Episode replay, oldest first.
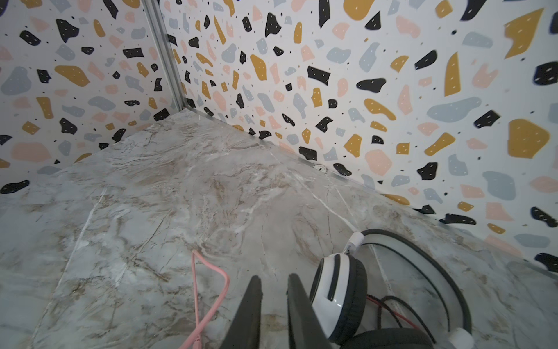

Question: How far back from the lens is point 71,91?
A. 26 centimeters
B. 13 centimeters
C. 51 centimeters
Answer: C.

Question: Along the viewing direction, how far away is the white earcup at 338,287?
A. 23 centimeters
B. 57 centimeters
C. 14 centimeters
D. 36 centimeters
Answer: A.

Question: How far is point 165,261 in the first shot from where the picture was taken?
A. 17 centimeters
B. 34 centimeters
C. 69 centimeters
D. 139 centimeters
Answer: B.

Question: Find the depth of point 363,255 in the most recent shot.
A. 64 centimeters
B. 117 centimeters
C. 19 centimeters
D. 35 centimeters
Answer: D.

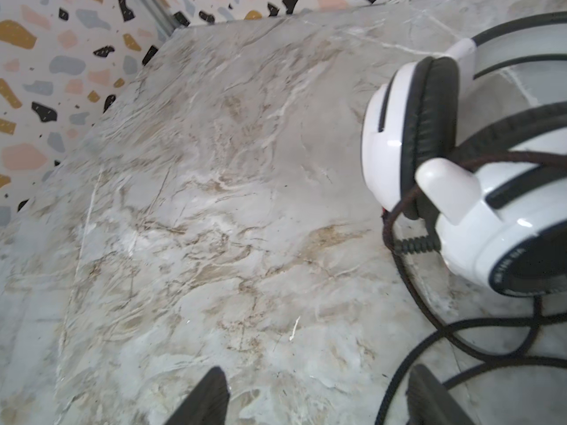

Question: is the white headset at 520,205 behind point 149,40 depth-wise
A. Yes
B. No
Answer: B.

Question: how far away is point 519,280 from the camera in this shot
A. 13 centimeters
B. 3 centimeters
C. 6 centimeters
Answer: A.

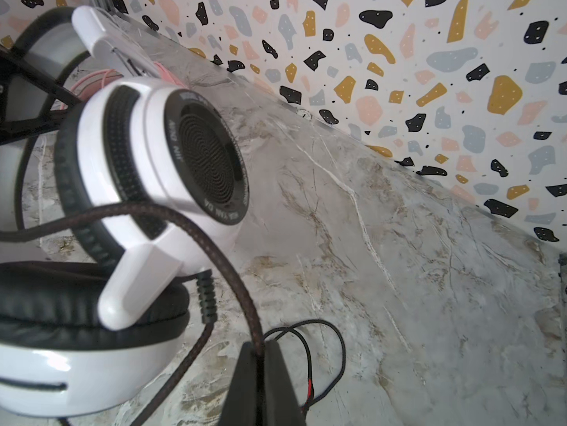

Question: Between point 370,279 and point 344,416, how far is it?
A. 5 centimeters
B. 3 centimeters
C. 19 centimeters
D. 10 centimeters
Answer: C.

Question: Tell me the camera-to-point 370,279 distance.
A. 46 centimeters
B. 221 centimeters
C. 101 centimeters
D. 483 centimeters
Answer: A.

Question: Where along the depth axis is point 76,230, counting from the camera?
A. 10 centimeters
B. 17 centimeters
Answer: A.

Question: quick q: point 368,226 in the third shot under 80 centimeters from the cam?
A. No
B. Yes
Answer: B.

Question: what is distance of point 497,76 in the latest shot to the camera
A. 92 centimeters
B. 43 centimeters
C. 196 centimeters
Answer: B.

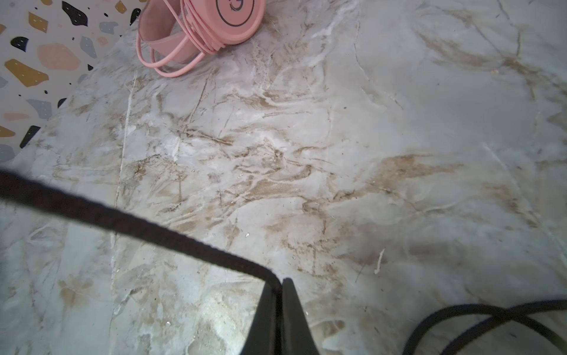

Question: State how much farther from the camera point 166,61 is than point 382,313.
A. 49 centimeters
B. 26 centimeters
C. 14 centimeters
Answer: C.

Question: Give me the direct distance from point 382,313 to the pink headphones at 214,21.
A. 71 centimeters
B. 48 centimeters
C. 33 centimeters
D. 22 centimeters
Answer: C.

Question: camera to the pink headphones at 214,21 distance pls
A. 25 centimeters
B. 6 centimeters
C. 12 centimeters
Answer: A.

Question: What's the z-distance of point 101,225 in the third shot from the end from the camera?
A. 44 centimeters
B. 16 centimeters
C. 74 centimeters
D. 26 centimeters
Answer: A.

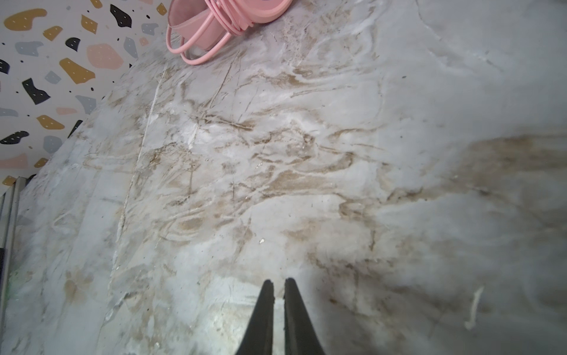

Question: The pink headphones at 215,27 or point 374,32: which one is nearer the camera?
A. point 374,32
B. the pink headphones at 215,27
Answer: A.

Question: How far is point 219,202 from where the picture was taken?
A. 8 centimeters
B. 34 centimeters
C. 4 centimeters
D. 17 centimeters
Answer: D.

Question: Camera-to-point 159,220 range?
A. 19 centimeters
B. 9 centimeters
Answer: A.

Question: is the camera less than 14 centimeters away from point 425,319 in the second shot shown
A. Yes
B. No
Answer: B.

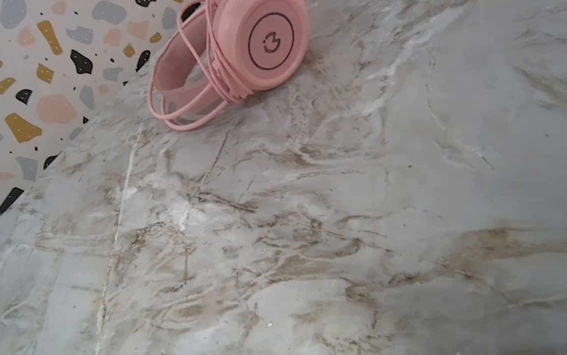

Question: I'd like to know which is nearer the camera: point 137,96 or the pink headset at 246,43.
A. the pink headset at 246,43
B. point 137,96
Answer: A.

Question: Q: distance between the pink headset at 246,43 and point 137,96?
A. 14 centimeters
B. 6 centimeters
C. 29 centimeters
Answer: C.

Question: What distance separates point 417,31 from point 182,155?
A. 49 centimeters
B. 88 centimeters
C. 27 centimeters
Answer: C.

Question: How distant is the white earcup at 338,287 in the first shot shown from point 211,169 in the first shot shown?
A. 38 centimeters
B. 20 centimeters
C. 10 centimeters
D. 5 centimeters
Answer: A.

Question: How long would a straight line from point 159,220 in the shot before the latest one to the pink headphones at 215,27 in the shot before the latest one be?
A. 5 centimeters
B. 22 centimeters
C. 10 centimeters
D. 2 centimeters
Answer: B.

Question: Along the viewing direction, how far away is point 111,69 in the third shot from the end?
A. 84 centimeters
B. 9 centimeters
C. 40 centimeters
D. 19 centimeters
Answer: C.

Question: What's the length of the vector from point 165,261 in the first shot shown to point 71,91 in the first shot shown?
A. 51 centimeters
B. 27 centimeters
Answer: A.

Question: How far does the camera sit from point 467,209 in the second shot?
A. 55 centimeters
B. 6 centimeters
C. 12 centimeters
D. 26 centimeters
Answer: C.

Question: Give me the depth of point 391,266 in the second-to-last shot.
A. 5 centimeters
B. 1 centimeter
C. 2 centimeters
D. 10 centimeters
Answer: D.

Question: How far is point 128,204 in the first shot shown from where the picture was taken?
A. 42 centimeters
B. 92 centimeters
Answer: A.

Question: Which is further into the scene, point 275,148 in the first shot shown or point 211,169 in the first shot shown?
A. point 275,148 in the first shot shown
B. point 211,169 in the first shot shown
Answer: A.

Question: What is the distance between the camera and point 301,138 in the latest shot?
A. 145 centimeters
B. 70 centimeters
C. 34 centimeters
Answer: C.

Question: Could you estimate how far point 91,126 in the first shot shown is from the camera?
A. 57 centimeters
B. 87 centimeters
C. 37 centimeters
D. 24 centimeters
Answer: A.

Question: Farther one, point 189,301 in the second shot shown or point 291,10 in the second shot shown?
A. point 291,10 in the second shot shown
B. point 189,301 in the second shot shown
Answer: A.

